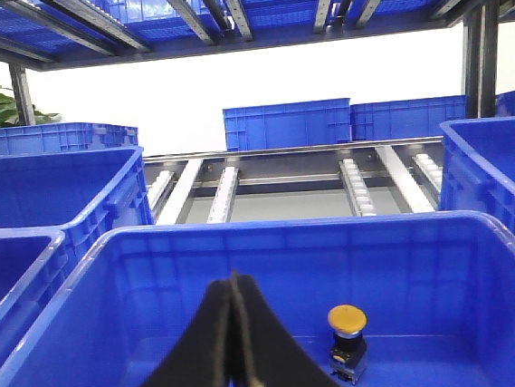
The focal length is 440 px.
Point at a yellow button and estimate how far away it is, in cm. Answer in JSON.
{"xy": [347, 318], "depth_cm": 47.1}
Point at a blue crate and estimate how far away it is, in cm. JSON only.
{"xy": [317, 122], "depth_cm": 156.2}
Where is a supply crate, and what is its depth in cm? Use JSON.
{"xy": [417, 118], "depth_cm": 185.5}
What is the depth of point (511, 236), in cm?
42.6
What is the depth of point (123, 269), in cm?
54.1
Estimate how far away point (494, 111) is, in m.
1.822
